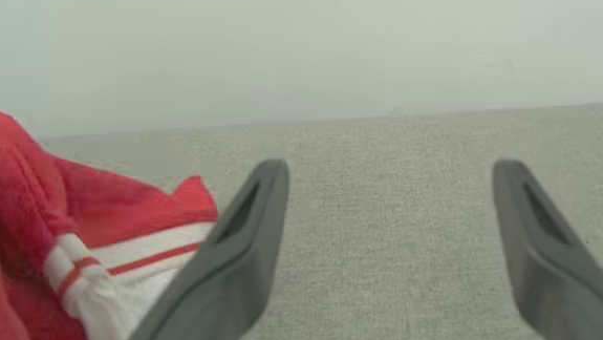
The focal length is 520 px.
depth at the point at (404, 127): 42.9 cm
the point at (241, 22)–the point at (404, 127) distance: 26.3 cm
est. distance the point at (414, 130) to the point at (227, 81): 29.9 cm
the point at (241, 22) distance from viewpoint: 59.5 cm
closest to lens, the point at (511, 33) or the point at (414, 130): The point at (414, 130)
